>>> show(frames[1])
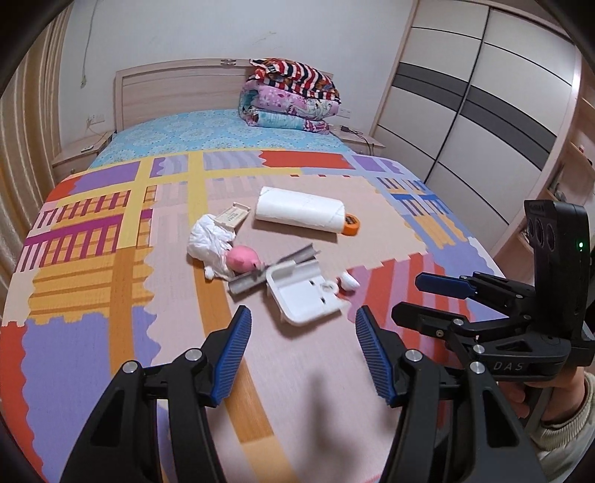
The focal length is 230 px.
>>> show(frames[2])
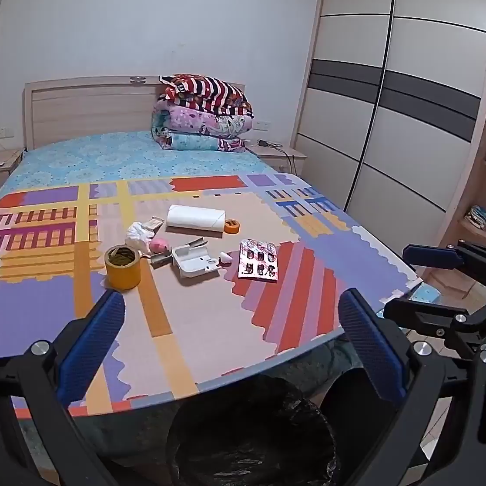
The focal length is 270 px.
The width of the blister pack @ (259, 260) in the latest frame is 2.5 inches.
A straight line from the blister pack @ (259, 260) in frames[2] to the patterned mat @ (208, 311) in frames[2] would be 5.0 inches long.
